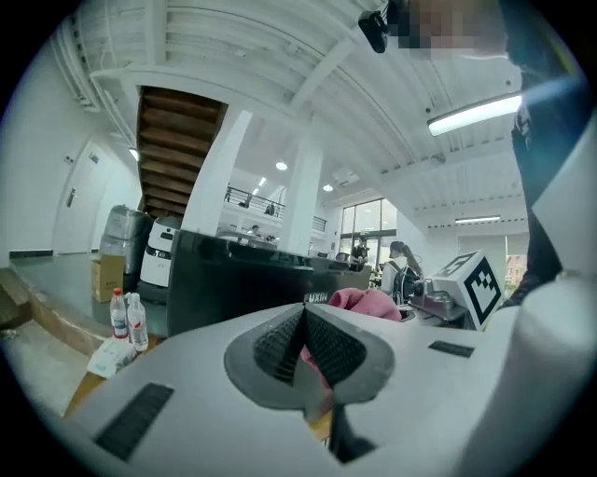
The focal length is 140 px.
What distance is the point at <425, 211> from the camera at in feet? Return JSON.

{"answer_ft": 9.9}

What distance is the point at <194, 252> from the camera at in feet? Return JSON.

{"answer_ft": 0.5}

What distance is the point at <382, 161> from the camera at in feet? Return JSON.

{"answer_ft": 6.7}

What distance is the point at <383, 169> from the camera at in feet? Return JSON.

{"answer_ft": 7.2}

